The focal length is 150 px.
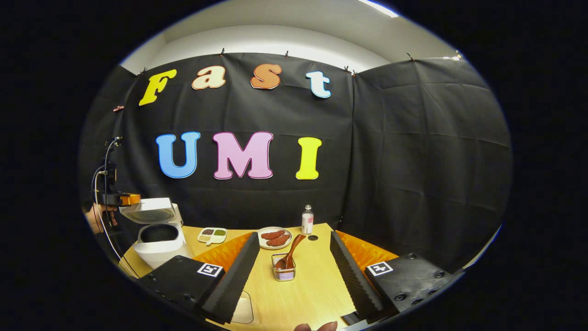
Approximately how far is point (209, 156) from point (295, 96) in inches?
27.81

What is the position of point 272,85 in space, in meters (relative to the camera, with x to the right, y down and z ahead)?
(-0.150, -0.638, 0.833)

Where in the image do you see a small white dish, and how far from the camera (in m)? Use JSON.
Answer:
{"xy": [212, 234], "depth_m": 0.633}

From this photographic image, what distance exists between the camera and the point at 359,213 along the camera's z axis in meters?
0.940

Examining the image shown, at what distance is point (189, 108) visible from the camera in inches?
26.35

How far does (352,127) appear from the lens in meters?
1.062

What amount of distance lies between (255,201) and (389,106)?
1161 mm

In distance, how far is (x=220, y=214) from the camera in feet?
2.660

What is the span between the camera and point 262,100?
823 millimetres

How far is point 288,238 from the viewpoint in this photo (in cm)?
66.5

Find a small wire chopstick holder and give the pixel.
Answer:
(284, 272)

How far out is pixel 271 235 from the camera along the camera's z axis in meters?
0.688

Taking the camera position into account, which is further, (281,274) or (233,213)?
(233,213)

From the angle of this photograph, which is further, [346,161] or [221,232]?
[346,161]

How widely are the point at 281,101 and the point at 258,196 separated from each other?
699mm

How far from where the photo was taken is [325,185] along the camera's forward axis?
1.003 meters

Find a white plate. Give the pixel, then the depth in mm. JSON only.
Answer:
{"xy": [275, 238], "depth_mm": 653}

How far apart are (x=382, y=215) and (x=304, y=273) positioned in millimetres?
648

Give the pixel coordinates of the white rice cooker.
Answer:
[159,243]

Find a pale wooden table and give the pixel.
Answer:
(317, 280)

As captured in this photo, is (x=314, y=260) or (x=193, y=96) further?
(x=193, y=96)

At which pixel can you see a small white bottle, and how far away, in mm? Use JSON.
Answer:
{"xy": [307, 220], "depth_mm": 697}

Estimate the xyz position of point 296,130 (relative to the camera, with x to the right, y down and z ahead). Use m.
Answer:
(0.010, -0.282, 0.911)
